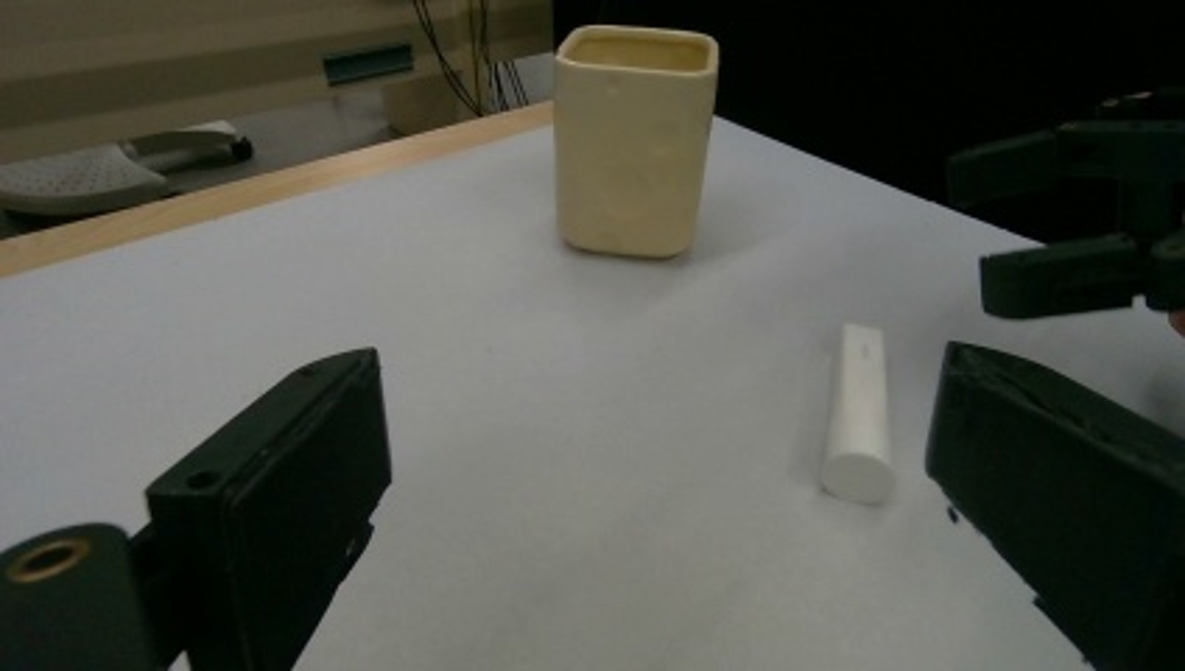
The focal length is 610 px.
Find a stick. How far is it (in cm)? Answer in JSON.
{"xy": [856, 412], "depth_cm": 24.1}
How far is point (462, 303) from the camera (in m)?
0.327
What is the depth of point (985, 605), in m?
0.205
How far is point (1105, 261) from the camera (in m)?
0.186
